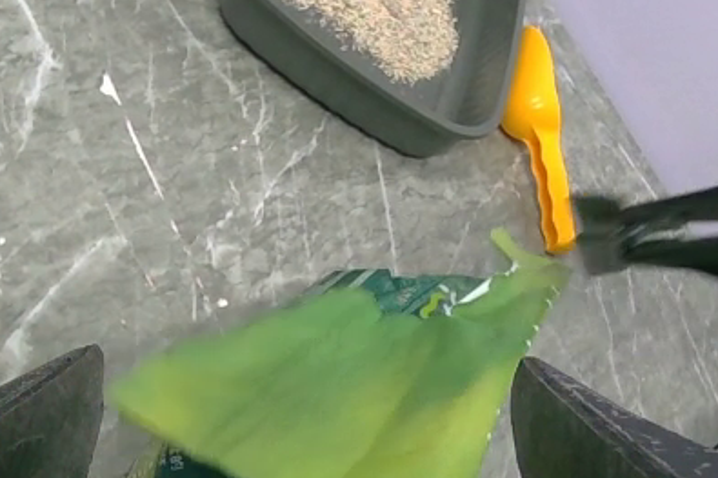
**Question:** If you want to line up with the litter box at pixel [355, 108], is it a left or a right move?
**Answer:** right

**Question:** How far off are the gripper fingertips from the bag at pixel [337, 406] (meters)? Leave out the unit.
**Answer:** 0.099

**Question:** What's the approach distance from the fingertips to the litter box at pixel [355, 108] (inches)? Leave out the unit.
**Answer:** 14.5

